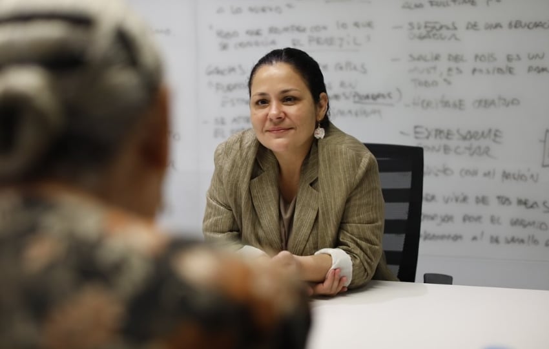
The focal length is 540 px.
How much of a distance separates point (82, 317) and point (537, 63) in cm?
253

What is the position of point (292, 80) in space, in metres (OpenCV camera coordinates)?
(0.05, -0.28, 1.61)

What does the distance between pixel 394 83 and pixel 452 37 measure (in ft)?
1.08

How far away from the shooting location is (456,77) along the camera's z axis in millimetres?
2482

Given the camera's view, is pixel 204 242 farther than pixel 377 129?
No

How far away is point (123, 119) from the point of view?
328 mm

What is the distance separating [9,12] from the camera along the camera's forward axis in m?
0.33

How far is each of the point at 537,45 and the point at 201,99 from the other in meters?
1.62

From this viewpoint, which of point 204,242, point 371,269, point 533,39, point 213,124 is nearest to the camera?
point 204,242

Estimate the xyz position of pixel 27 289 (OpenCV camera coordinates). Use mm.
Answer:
(-130, 60, 281)

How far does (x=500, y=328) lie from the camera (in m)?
1.15

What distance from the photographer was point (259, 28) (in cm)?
269

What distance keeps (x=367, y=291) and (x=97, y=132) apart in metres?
1.23

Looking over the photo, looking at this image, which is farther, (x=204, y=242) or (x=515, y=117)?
(x=515, y=117)

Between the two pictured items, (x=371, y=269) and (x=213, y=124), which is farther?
(x=213, y=124)

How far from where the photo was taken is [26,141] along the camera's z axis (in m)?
0.30

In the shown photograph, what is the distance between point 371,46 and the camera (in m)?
2.56

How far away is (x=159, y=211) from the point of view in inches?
15.6

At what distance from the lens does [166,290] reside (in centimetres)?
29

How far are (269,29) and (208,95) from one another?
1.53ft

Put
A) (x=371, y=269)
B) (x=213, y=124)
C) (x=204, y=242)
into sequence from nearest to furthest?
(x=204, y=242), (x=371, y=269), (x=213, y=124)

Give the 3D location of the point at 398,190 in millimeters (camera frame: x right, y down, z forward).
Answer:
(433, 55, 1871)

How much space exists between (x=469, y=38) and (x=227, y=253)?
7.93 feet
